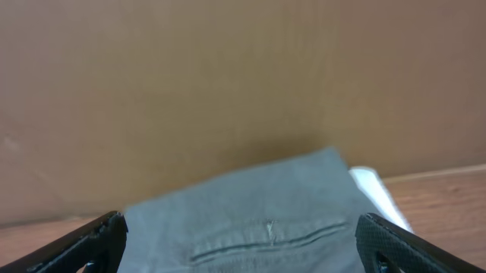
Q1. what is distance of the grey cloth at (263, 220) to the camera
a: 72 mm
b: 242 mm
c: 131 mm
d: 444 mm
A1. b: 242 mm

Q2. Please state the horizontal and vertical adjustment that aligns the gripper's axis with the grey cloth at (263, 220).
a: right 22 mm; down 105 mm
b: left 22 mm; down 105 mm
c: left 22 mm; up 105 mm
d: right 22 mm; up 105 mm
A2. a: right 22 mm; down 105 mm

